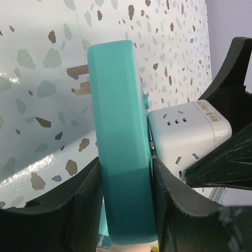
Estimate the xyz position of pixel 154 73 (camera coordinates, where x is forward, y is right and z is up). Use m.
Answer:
(0.370, 0.051, 0.096)

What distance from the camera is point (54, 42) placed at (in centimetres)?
21.8

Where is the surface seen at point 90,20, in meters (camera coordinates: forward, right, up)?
(0.254, -0.043, 0.130)

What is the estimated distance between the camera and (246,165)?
145mm

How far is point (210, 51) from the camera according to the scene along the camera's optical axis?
64.1cm

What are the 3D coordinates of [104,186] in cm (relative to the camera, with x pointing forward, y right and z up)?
(12.6, -1.3, -3.7)

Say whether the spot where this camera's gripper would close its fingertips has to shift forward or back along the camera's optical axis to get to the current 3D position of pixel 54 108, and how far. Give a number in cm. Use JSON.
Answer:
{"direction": "forward", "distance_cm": 7.1}

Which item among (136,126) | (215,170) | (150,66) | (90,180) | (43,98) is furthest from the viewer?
(150,66)

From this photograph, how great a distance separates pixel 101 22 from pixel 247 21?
515 mm

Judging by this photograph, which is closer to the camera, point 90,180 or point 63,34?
point 90,180

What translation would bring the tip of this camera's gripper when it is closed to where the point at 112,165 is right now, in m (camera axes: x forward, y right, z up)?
(-0.024, -0.010, 0.001)

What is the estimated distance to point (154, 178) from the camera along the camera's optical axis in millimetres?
121

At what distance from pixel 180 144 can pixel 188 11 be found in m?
0.465

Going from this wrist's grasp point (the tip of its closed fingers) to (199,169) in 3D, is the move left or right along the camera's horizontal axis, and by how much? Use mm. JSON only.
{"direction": "right", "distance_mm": 53}

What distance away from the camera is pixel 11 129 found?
0.187 m

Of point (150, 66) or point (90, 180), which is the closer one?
point (90, 180)

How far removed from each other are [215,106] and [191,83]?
335 mm

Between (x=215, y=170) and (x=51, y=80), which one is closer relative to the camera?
(x=215, y=170)

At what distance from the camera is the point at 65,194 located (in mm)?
84

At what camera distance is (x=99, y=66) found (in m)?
0.126

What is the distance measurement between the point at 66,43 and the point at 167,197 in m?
0.209

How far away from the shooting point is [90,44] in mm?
255

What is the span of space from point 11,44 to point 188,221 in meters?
0.205

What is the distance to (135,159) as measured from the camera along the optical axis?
4.85 inches

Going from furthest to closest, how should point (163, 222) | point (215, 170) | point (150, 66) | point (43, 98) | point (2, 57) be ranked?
point (150, 66), point (43, 98), point (2, 57), point (215, 170), point (163, 222)

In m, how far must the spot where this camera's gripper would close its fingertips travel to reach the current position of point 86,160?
0.118

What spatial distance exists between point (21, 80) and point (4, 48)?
2.9 centimetres
